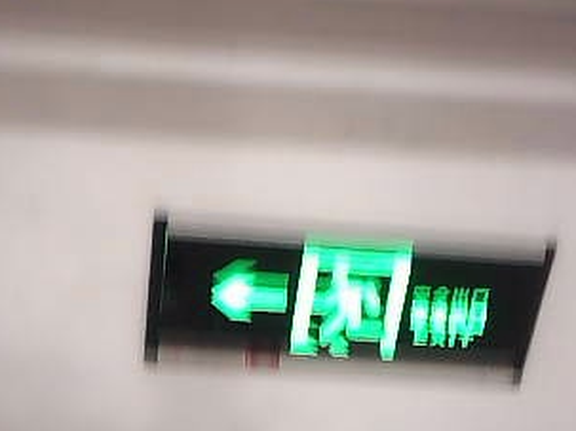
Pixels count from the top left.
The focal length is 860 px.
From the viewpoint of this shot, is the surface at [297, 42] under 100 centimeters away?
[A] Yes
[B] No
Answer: A
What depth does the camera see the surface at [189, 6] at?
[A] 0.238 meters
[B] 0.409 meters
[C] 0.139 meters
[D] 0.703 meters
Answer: D
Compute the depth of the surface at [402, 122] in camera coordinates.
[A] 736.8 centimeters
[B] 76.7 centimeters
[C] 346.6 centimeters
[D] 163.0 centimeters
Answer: B
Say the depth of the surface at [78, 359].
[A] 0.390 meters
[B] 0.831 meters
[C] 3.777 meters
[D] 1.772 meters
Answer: B
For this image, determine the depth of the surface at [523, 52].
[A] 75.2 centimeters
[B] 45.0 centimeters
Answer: A
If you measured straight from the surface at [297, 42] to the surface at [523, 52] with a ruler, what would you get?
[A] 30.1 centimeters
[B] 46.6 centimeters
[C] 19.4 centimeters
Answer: C
